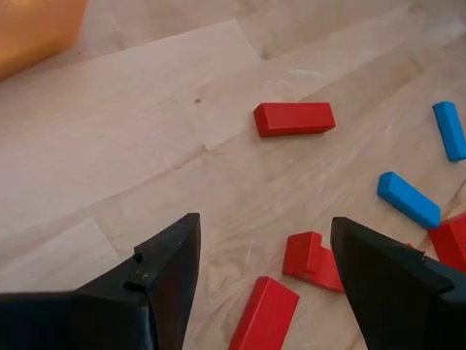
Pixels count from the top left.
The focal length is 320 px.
If one sentence says the long red block at (309, 265) is not left of centre and another says the long red block at (309, 265) is not right of centre, which sentence is wrong, the second or the first? The second.
Suppose the blue block at (397, 192) leans over sideways onto the long red block at (309, 265). Which side of the blue block at (397, 192) should be propped, left or right, camera's view? Left.
Which way does the blue block at (397, 192) travel if it's shoved inward, toward the photo's middle, right or left? Left.
